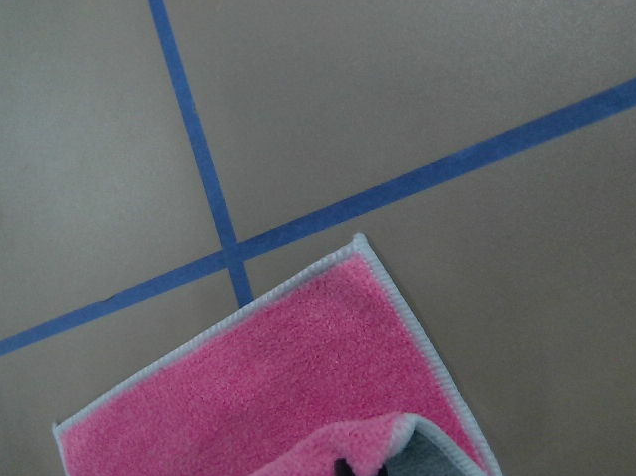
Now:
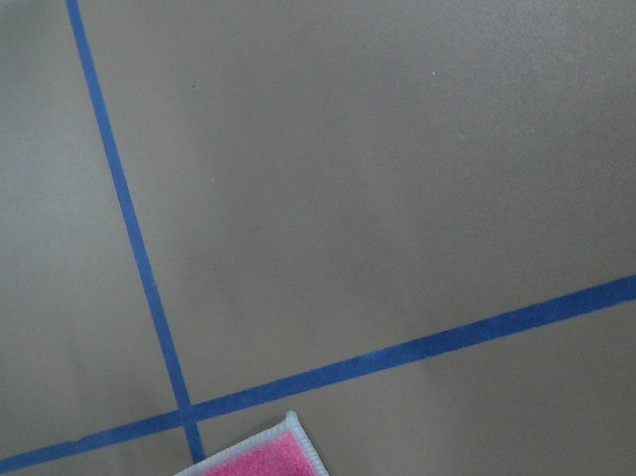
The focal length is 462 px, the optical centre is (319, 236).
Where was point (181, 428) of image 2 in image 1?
[226, 270]
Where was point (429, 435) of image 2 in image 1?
[529, 239]
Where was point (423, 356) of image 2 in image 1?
[523, 147]
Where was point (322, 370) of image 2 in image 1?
[395, 181]
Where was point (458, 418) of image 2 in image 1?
[567, 214]
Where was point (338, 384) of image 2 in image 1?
[415, 195]
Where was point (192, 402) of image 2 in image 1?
[239, 239]
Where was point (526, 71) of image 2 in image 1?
out of view
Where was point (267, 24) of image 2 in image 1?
out of view
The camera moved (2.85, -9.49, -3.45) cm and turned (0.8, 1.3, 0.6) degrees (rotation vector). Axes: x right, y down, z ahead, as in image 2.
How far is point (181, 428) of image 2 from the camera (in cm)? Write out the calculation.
In image 1: (226, 270)
Lens distortion: small
With the camera's turn undone = (226, 270) rotated by (-0.8, -1.3, -0.6) degrees = (215, 278)
Disparity in y = 278 - 428 = -150 px
Pixels from centre = 278 - 236 = 42 px
Depth = (focal length * move down - pixels from centre * move ahead) / disparity = (462 * (-9.49) - 42 * (-3.45)) / (-150) = (-4384.38 - (-144.9)) / (-150) = -4239.48 / (-150) = 28.3 cm
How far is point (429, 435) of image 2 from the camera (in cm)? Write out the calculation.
In image 1: (529, 239)
Lens distortion: small
With the camera's turn undone = (529, 239) rotated by (-0.8, -1.3, -0.6) degrees = (517, 243)
Disparity in y = 243 - 435 = -192 px
Pixels from centre = 243 - 236 = 7 px
Depth = (focal length * move down - pixels from centre * move ahead) / disparity = (462 * (-9.49) - 7 * (-3.45)) / (-192) = (-4384.38 - (-24.15)) / (-192) = -4360.23 / (-192) = 22.7 cm
